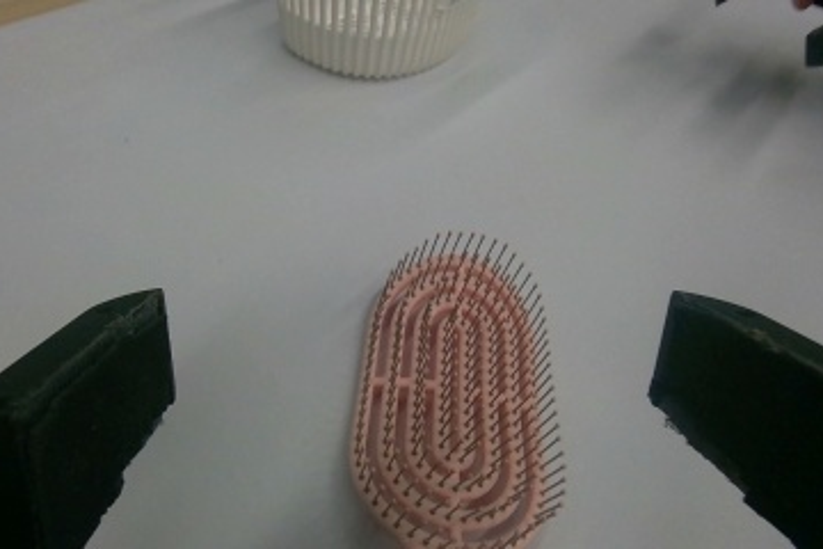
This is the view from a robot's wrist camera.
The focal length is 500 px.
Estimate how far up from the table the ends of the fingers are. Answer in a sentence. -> I'd estimate 96 mm.
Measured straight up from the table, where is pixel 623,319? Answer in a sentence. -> Its height is 0 mm.
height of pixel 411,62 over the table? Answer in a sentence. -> It's 15 mm up.
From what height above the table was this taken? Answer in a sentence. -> It's 190 mm up.
